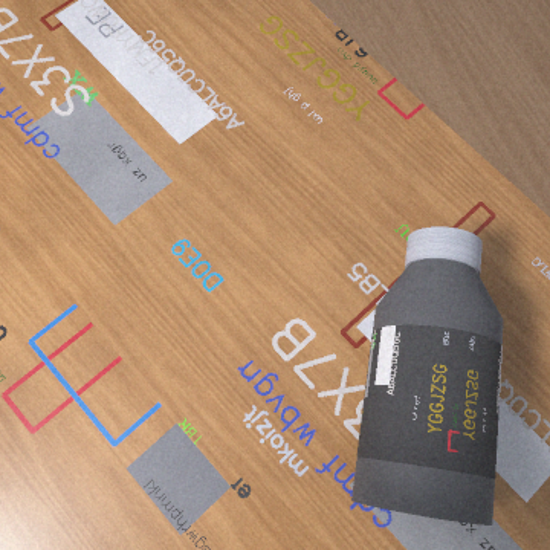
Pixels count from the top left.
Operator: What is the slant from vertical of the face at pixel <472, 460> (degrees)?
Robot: approx. 64°
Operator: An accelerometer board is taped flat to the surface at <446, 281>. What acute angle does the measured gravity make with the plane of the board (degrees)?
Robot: approx. 60°
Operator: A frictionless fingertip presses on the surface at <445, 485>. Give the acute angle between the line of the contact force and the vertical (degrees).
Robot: approx. 3°
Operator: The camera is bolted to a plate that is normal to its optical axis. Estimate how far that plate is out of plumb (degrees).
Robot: approx. 72°
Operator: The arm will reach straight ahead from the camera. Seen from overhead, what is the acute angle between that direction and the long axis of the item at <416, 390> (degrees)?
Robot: approx. 12°
